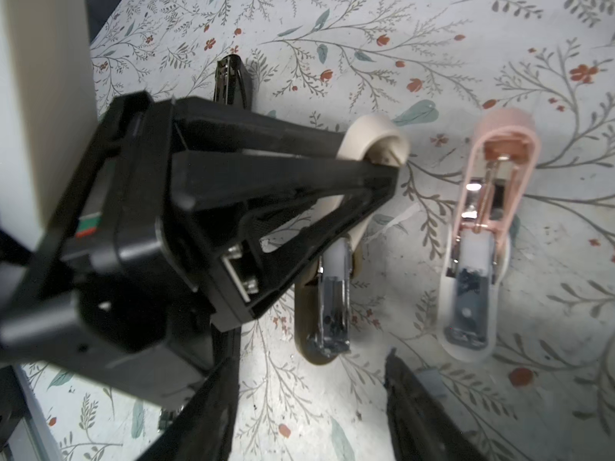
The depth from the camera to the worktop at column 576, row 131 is 14.6 cm.
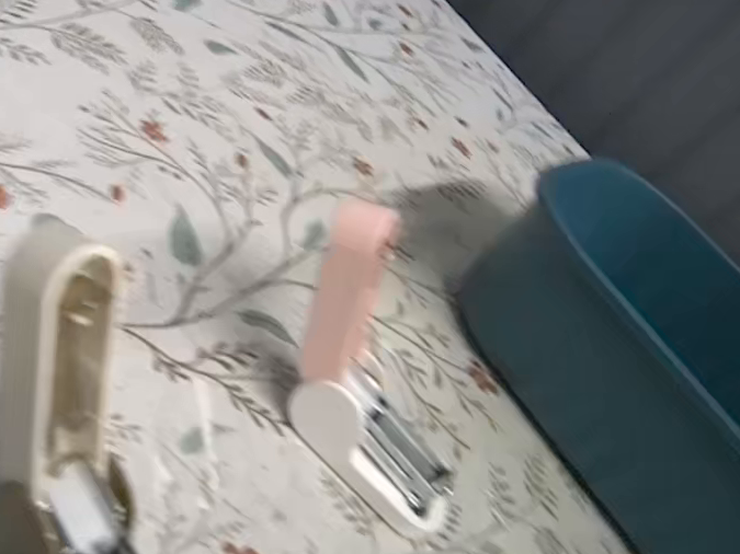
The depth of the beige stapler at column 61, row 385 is 14.9 cm.
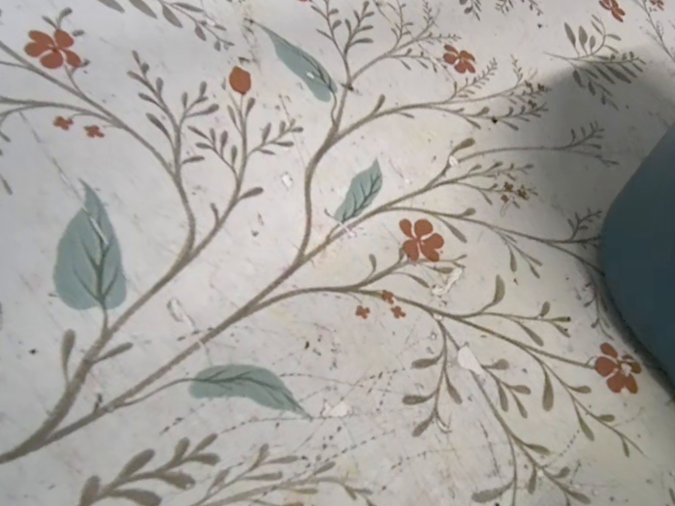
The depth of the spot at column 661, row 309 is 19.1 cm.
